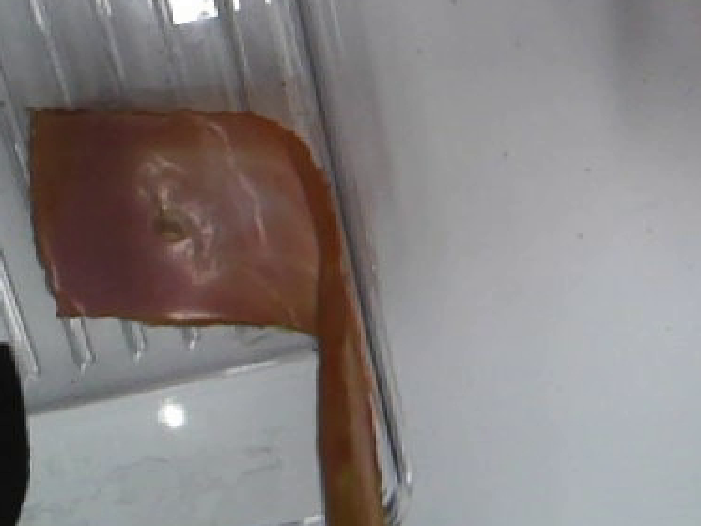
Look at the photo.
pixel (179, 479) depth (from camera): 8.2 in
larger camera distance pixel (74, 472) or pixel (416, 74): pixel (74, 472)
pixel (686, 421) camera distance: 8.3 in
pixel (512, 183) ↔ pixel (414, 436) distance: 2.4 in
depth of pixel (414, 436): 8.2 in
